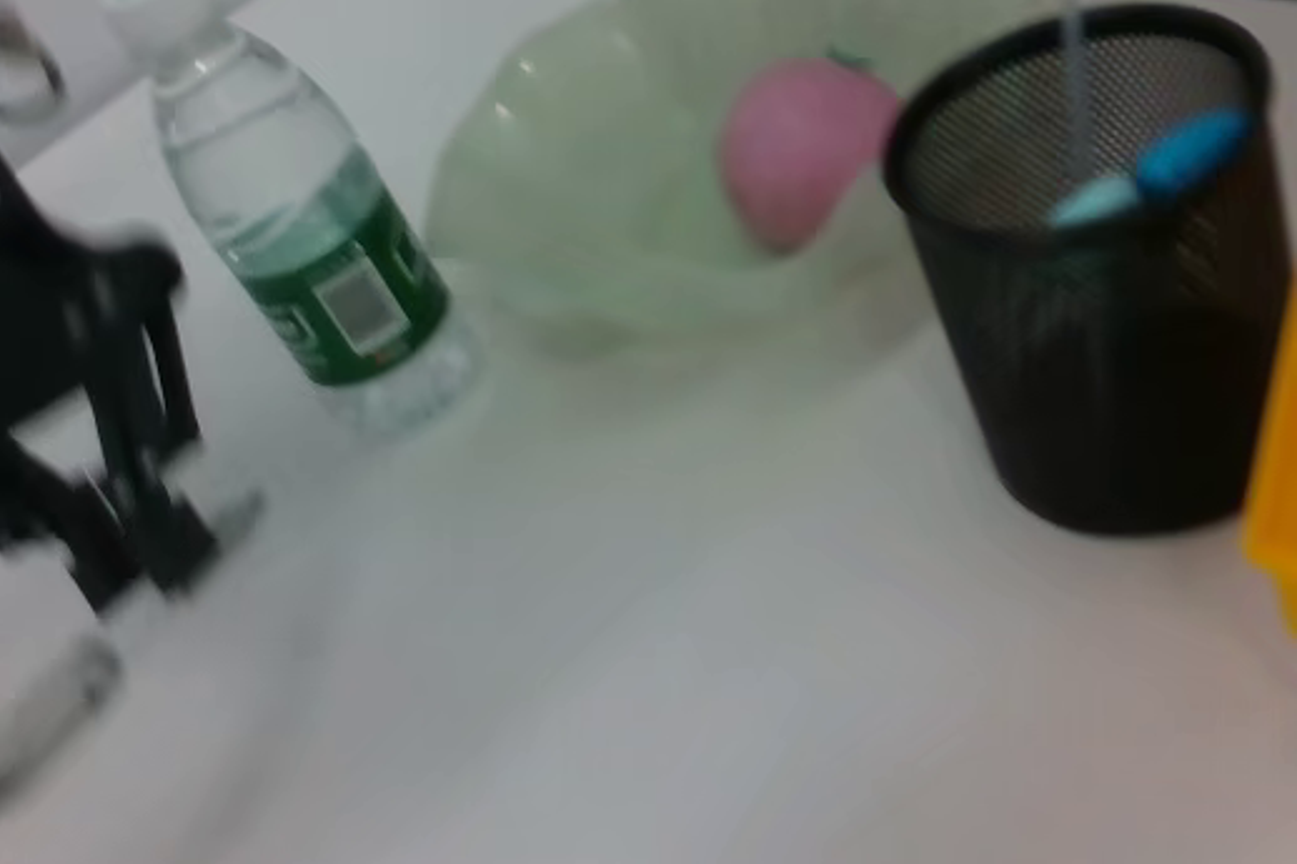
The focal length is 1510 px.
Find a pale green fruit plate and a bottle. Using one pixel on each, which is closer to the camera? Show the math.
Pale green fruit plate: pixel (577, 181), depth ≈ 57.2 cm
Bottle: pixel (281, 189), depth ≈ 47.6 cm
Compare the depths: 47.6 < 57.2
Closer: bottle
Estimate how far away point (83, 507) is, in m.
0.386
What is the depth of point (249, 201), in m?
0.477
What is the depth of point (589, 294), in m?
0.465
